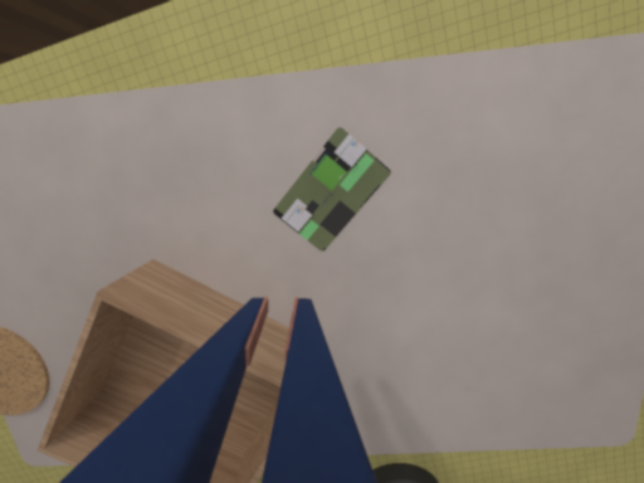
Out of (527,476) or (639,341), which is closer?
(639,341)

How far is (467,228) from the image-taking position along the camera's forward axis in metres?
0.263

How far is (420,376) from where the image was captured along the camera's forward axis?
0.302 metres

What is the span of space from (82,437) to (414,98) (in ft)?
1.255

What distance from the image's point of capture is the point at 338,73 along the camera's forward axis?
237 millimetres

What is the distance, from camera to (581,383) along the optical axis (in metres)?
0.296

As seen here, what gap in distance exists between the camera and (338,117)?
0.804ft

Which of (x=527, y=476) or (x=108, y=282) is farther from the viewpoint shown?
(x=527, y=476)

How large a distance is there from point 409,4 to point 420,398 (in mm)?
324

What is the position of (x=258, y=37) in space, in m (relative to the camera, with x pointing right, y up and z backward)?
(-0.046, 0.147, -0.234)

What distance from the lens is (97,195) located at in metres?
0.269

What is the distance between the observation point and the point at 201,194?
10.43 inches

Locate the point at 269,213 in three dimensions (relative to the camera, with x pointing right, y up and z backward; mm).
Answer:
(-43, 23, -267)

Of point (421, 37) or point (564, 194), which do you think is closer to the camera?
point (421, 37)

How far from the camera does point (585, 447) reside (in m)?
0.315

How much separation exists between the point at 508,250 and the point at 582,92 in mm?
124

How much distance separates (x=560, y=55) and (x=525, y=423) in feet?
1.034
